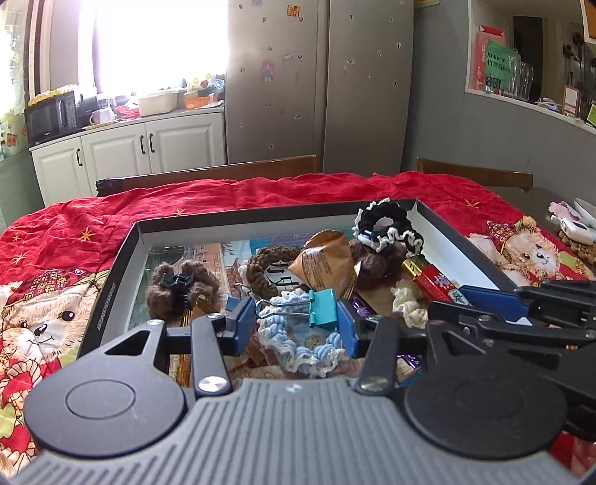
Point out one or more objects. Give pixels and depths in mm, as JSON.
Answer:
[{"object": "black shallow box", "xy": [238, 220], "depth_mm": 275}, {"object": "lighter", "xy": [432, 279], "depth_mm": 176}, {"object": "teal binder clip", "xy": [323, 309], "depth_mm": 159}, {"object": "brown snack packet", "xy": [324, 263], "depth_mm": 186}, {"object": "blue scrunchie", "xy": [320, 347], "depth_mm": 162}]

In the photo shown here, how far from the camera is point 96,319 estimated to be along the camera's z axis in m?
0.15

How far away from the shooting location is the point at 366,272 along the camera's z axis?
219 mm

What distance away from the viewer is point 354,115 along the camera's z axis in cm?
121.6

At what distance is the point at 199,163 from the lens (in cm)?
151.1

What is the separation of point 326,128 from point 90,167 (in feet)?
4.59

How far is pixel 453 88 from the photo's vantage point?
996mm

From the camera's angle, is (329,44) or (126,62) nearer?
(329,44)

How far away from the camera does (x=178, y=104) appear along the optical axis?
4.775 ft

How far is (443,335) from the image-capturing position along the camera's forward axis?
0.09m

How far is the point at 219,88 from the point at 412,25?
1.16 m

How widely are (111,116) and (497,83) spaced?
198.1 cm

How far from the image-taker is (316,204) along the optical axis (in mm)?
289

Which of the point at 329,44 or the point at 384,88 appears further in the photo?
the point at 384,88

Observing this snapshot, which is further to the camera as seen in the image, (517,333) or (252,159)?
(252,159)

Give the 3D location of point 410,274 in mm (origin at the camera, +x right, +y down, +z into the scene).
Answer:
(84, 27, 189)

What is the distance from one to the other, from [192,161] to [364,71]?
3.463ft

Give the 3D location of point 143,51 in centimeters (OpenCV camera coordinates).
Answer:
(-107.5, -131.4, 141.5)
